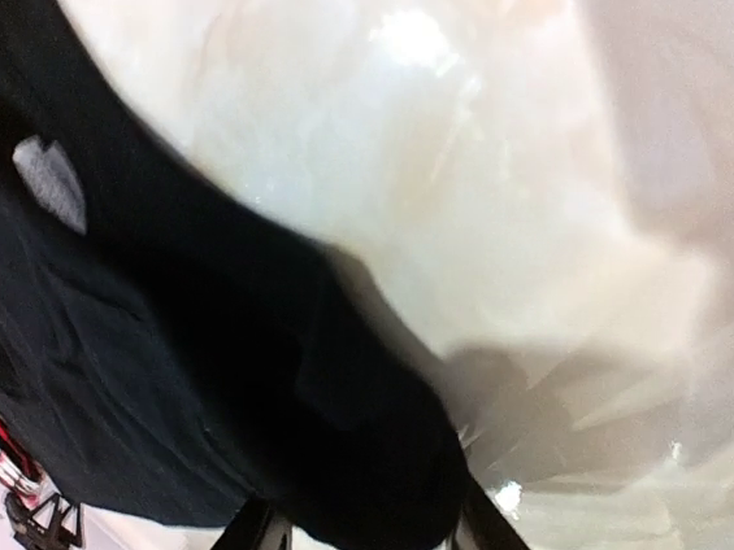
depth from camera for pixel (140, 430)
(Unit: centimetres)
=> Estimated at 13.4 centimetres.
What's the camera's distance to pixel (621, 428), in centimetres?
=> Depth: 6.9 centimetres.
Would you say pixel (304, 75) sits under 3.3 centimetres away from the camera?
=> Nope
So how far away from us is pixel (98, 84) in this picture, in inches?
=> Pixel (98, 84) sits about 3.0 inches away.
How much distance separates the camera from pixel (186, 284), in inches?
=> Around 3.3 inches.
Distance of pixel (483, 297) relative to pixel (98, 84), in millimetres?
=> ~87 millimetres
